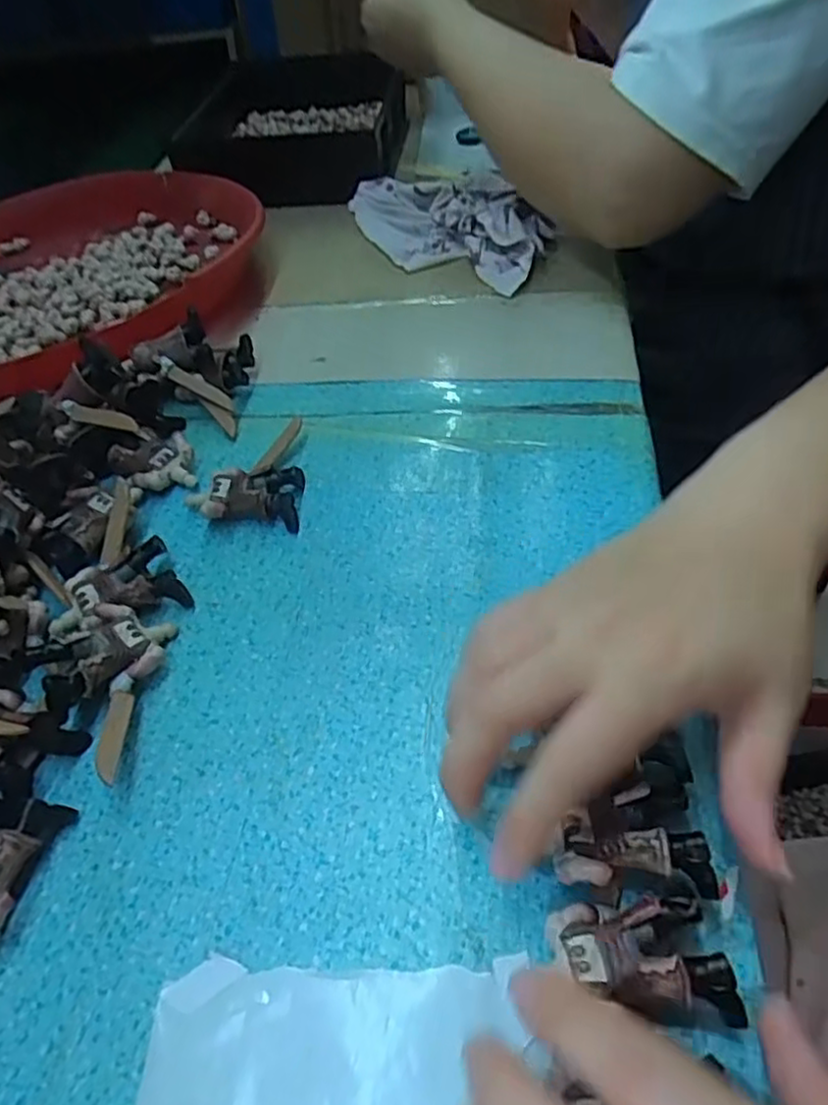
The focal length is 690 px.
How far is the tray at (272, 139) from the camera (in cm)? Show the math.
Opposite edges: (170, 139), (406, 127)
Actual size ≈ 21.9 cm
Size in the image = √((406 − 170)² + (139 − 127)²) = 236 px
Distance from the camera = focal length × actual size ÷ size in the image = 690 × 21.9 ÷ 236 = 64.0 cm
